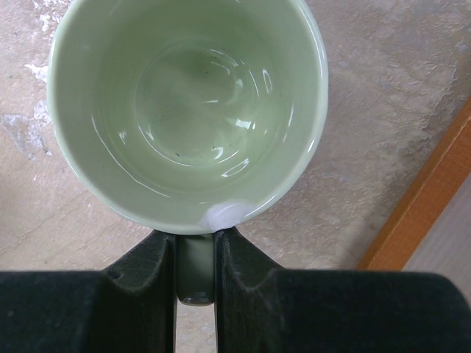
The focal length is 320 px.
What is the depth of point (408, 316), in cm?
3.2
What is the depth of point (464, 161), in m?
0.169
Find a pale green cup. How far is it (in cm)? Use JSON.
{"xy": [188, 87], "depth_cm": 17.3}
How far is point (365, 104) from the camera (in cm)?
18.7
